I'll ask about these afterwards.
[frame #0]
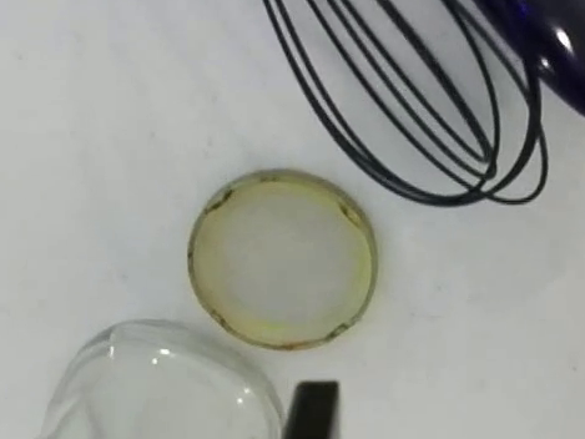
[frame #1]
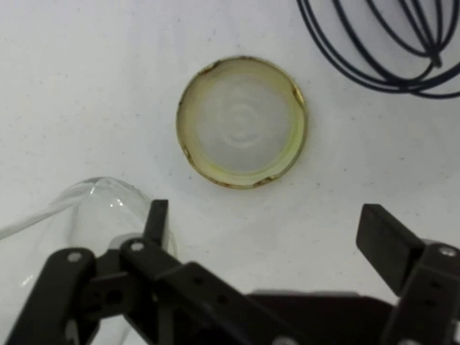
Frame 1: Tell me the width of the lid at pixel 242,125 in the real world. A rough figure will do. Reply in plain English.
Edge to edge, the lid at pixel 242,125 spans 7 centimeters.
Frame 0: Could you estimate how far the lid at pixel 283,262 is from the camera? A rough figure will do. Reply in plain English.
The lid at pixel 283,262 appears at a camera distance of 33 centimeters.
